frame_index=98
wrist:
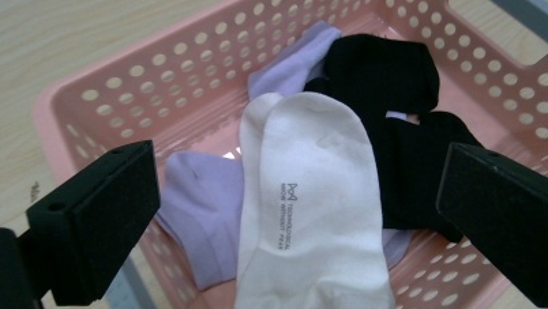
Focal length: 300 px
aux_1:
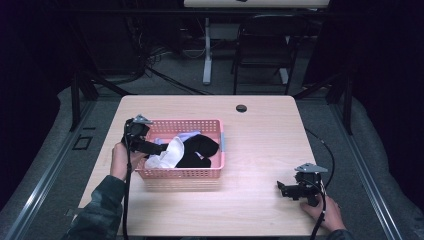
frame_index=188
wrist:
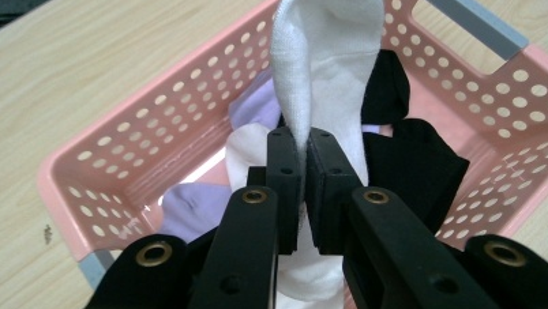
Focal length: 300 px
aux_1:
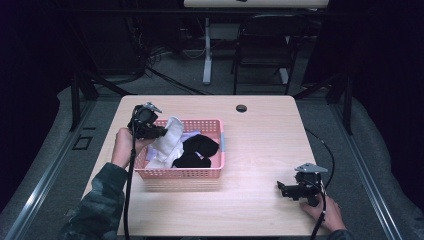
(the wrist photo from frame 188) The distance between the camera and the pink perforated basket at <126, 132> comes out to 20.3cm.
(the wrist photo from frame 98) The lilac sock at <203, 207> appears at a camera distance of 21.3cm.
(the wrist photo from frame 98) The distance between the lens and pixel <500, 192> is 7.0cm.
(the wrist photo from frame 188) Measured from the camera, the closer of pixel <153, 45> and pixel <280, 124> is pixel <280, 124>.
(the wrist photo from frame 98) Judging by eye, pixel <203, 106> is 24.5cm from the camera.
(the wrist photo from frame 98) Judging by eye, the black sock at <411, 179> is 19.7cm from the camera.
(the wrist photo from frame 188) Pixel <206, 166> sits 25.8cm from the camera.
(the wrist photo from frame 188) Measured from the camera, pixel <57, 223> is 16.7cm away.
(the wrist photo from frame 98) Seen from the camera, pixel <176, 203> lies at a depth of 21.4cm.
